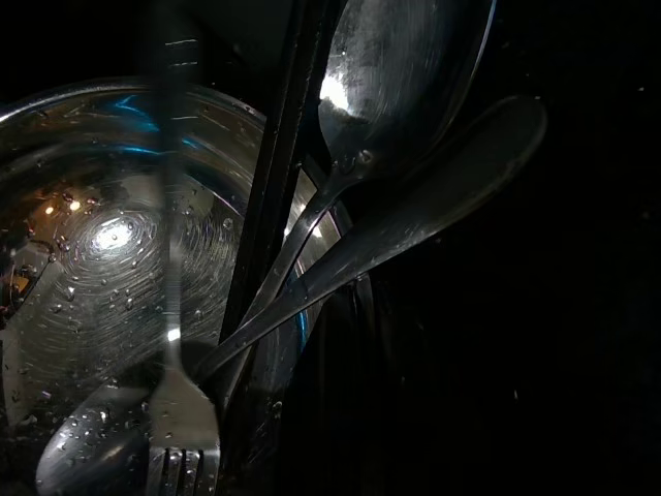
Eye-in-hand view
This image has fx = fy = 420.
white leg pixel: no white leg visible
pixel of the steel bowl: (93, 258)
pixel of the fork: (180, 433)
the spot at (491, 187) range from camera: 8cm
